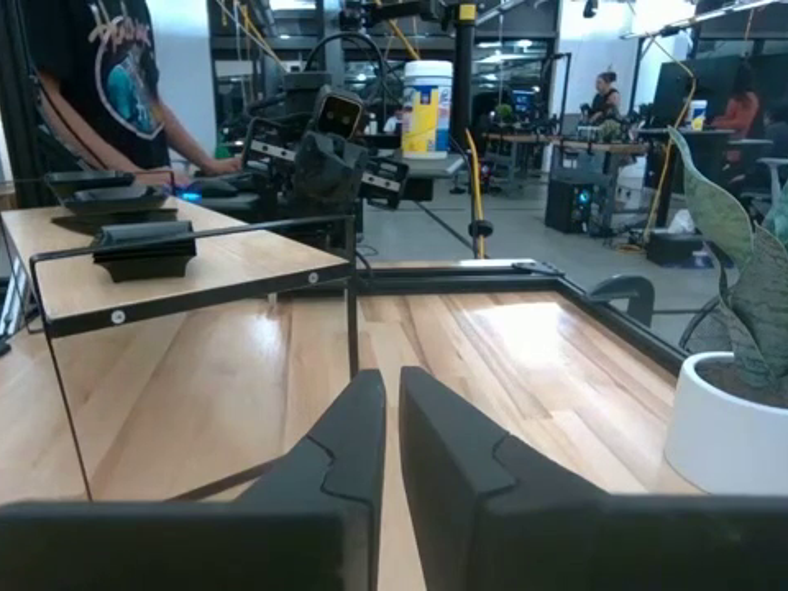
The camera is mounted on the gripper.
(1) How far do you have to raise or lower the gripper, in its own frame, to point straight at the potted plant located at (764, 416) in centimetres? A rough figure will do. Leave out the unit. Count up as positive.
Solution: -13
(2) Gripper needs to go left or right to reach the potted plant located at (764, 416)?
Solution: right
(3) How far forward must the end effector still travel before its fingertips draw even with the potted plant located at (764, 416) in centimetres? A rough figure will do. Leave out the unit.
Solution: 19
